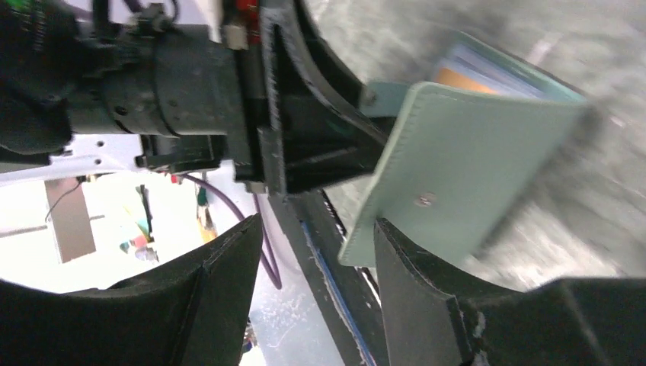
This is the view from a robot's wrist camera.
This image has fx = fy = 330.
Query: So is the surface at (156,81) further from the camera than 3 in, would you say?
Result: yes
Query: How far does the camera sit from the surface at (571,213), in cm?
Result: 14.5 cm
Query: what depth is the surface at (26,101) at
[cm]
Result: 12.9 cm
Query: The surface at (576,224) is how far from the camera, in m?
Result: 0.145 m
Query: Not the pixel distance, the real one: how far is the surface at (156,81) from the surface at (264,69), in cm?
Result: 5.3 cm
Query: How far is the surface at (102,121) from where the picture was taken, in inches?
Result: 6.4 in
